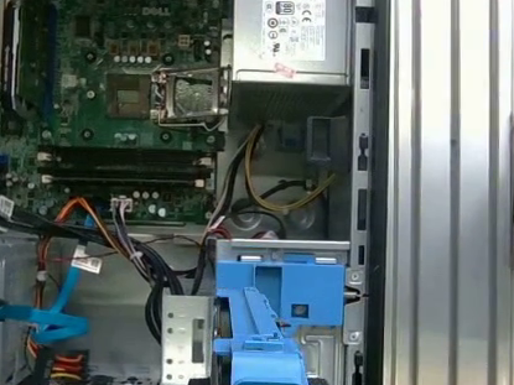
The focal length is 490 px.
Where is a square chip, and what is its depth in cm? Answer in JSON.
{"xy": [128, 89], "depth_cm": 46.5}
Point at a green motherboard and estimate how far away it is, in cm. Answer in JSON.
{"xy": [69, 46], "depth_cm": 46.8}
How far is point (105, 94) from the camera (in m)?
0.466
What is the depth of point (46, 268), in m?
0.413
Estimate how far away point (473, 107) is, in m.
0.493
